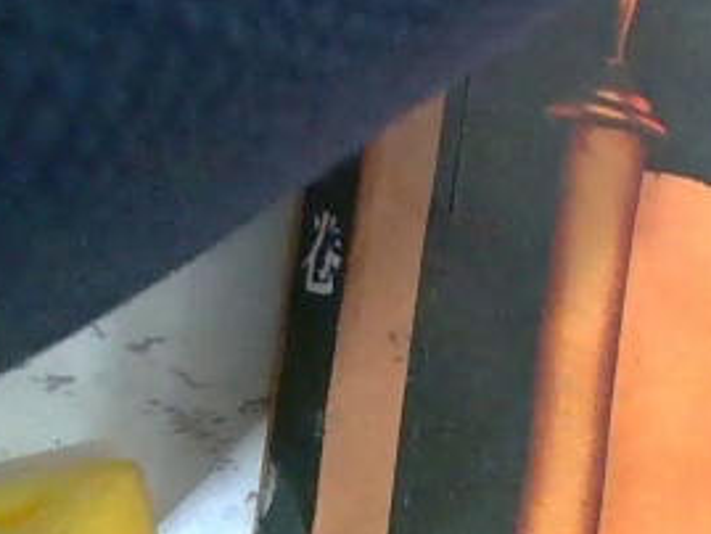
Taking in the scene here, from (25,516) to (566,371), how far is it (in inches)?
2.12

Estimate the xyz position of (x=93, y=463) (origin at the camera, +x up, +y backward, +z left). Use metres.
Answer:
(-0.017, -0.095, 0.023)

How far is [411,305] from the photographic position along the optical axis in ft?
0.326

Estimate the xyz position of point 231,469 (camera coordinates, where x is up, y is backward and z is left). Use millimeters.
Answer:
(-20, -104, 12)

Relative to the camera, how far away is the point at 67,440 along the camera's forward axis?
9.6 cm

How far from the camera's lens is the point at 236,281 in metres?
0.103

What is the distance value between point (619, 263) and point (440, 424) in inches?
1.07

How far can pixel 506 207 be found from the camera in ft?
0.337

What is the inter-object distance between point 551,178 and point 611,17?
19mm

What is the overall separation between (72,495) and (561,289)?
51 mm

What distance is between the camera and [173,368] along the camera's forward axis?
0.100 meters

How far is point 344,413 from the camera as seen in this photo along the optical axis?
0.322 ft

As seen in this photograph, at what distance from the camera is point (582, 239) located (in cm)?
10.8

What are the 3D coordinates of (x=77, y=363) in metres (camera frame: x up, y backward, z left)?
(-0.008, -0.096, 0.024)

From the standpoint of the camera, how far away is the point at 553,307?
107 millimetres

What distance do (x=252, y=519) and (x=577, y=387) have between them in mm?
36

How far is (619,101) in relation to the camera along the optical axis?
109 millimetres
